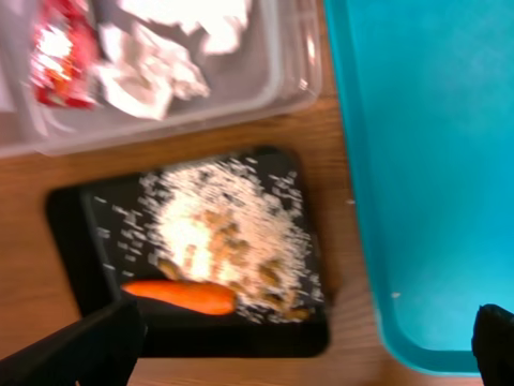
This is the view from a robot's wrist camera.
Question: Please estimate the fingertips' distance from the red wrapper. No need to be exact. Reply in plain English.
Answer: The separation between the fingertips and the red wrapper measures 34cm.

